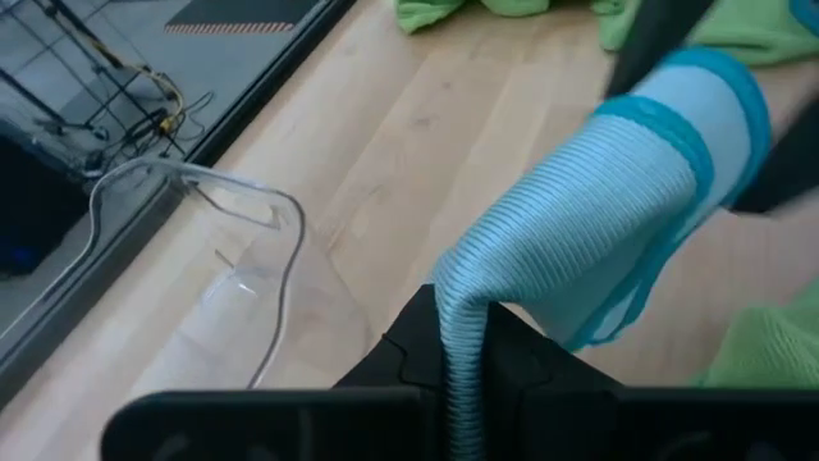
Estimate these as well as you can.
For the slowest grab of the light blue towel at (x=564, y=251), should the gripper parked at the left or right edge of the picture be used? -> left
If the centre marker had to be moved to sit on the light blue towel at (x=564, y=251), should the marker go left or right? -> right
